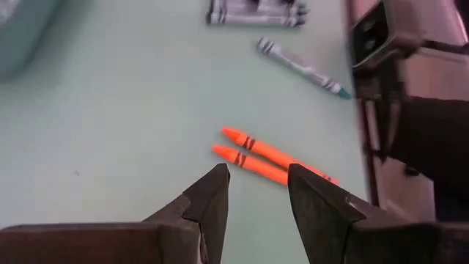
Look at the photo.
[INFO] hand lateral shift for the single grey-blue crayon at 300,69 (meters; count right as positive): +0.04
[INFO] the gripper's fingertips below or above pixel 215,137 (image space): below
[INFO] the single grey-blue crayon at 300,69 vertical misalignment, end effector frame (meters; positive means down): -0.04
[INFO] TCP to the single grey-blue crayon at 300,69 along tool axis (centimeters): 11
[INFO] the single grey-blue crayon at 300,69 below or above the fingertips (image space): above
